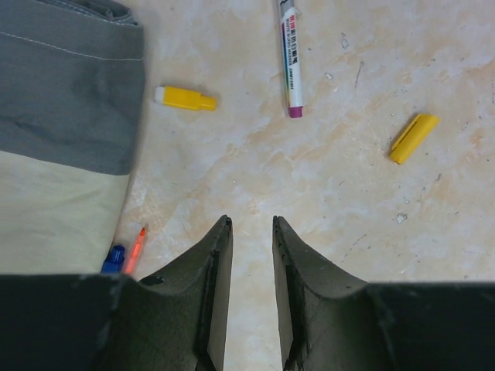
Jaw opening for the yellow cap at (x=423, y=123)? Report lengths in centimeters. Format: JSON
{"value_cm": 1.5}

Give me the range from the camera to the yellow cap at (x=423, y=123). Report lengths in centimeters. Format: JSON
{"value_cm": 22.0}

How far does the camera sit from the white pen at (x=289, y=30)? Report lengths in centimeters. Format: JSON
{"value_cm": 19.7}

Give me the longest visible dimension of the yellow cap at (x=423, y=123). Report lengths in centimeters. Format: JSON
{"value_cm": 4.0}

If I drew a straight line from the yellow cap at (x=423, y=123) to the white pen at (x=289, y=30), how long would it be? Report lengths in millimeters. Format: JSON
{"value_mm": 118}

